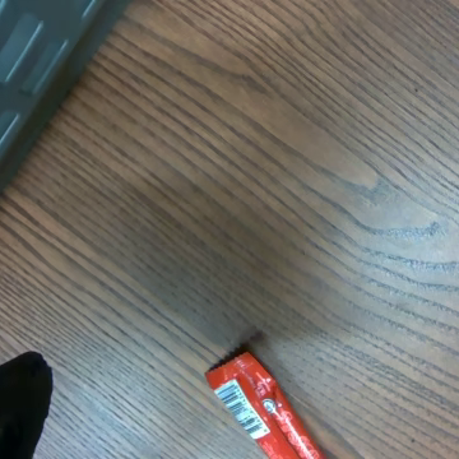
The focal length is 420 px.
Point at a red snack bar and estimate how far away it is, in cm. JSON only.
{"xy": [241, 381], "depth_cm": 21.5}
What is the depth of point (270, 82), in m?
0.211
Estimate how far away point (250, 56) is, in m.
0.210
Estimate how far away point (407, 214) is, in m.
0.213
